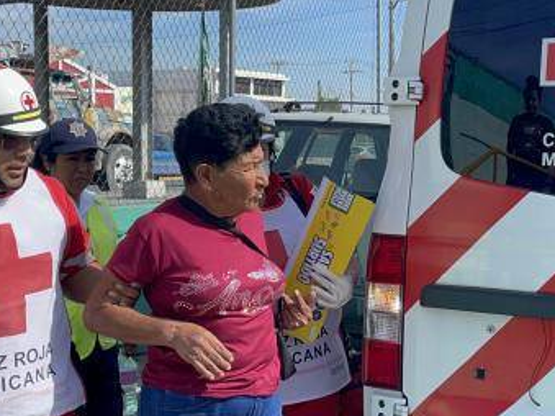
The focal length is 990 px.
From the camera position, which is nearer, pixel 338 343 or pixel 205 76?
pixel 338 343

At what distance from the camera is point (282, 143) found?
7.09 metres

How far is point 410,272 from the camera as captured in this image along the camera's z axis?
2.63m

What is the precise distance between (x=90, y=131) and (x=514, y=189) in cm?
183

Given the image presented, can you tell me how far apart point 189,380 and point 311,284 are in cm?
58

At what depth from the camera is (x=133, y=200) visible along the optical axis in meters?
7.12

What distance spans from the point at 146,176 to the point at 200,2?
1.42m

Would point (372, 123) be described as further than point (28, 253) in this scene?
Yes

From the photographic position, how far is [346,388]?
3.46m

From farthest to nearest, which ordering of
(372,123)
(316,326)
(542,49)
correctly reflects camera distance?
(372,123), (316,326), (542,49)

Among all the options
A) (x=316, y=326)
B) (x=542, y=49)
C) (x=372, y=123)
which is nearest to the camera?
(x=542, y=49)

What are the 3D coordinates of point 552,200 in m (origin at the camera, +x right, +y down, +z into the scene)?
(0.67, -0.02, 2.40)

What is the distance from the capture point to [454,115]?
8.50ft

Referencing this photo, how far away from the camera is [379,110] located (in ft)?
31.5

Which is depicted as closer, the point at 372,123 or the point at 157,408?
the point at 157,408

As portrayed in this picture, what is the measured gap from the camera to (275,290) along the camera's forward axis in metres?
2.75

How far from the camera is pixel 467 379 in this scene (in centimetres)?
254

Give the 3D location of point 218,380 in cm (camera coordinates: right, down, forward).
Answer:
(-15, 45, 259)

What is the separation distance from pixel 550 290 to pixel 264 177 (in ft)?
2.67

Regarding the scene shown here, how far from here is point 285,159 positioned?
22.9 ft

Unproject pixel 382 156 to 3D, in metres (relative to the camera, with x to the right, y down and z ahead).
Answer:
(0.72, -0.35, 6.79)

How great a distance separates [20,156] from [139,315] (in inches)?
19.5

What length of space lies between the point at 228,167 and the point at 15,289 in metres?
0.61
